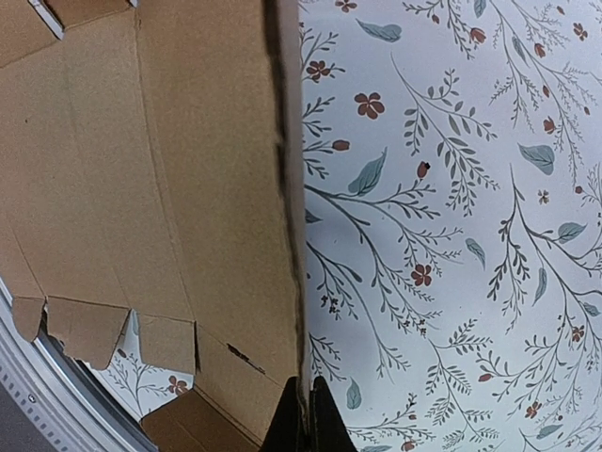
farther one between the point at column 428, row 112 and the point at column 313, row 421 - the point at column 428, row 112
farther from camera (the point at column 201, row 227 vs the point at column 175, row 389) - the point at column 175, row 389
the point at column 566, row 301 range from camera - 18.1cm
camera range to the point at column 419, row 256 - 18.2cm
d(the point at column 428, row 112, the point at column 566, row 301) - 17.7cm
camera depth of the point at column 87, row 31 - 10.8cm
